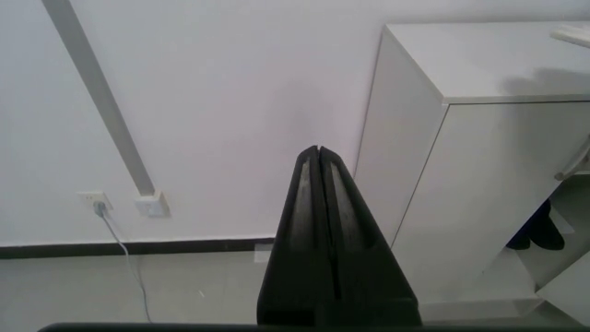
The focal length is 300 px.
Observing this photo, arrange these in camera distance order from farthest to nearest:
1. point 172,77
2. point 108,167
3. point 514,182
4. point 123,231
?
point 123,231, point 108,167, point 172,77, point 514,182

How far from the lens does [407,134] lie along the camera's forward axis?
0.428 m

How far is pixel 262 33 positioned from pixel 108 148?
0.414 m

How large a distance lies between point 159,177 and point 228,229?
24.9 cm

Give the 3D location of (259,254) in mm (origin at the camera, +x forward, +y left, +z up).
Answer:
(915, 99, -252)

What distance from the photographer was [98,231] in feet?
2.731

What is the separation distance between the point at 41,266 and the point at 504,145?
116.4cm

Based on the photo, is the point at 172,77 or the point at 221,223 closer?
the point at 172,77

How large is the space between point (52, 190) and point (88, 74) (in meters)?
0.363

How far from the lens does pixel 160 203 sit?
742mm

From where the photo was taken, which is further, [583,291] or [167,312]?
[167,312]

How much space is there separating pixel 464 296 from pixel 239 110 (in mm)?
696

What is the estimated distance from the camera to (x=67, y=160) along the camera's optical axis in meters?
0.664

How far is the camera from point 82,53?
509mm

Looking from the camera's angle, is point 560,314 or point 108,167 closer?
point 108,167

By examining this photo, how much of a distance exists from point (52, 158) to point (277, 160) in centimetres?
49.6

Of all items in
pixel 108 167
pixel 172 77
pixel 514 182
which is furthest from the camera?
pixel 108 167

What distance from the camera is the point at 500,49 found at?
40.7cm

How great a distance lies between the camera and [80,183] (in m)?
0.710

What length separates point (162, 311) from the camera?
2.655ft

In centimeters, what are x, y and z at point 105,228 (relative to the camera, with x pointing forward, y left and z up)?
(82.2, 51.2, -15.7)

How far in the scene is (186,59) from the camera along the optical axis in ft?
1.742

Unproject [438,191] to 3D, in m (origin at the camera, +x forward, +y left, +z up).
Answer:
(0.424, -0.208, -0.029)
